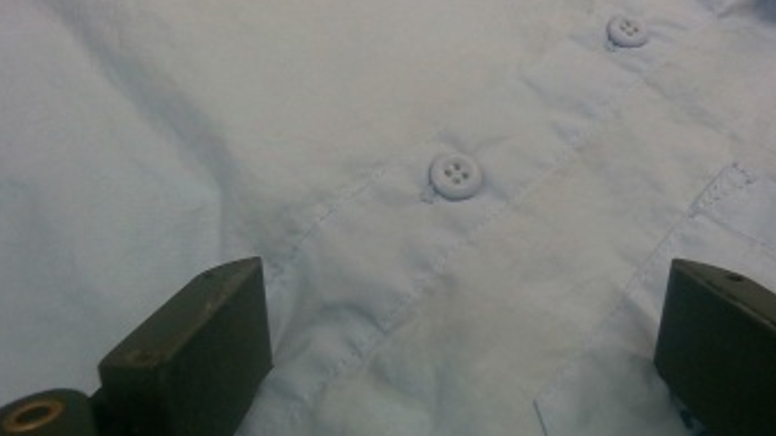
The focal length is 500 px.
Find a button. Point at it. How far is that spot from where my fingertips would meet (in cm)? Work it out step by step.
Where the fingertips would meet: at (457, 287), depth ≈ 11.2 cm
Button: at (454, 169), depth ≈ 12.6 cm
Forward = object depth - fingertip depth = 12.6 - 11.2 = 1.4 cm
Right of the fingertips ≈ 0.0 cm
Down from the fingertips ≈ -2.9 cm
Straight-line distance = √(forward² + right² + down²) = √(1.4² + 0.0² + (-2.9)²) = 3.2 cm
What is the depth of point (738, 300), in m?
0.078
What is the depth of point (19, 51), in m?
0.160
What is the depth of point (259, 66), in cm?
15.6
